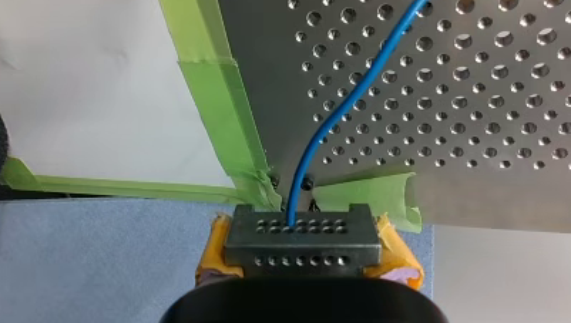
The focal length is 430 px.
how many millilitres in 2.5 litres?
2500 mL
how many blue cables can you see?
There is one blue cable.
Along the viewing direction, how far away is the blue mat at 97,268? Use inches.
approx. 20.1 in
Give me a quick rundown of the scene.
The view looks down on a metal plate full of round holes, next to a white sheet edged with green tape and a blue-grey surface. At the bottom is a grey metal gripper part with holes and orange-yellow material on both sides, with a blue cable running up from it across the plate.
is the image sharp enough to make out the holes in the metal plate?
Yes, the holes in the plate are clearly visible.
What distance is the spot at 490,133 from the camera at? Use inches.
approx. 10.7 in
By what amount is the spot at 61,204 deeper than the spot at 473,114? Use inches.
approx. 8.0 in
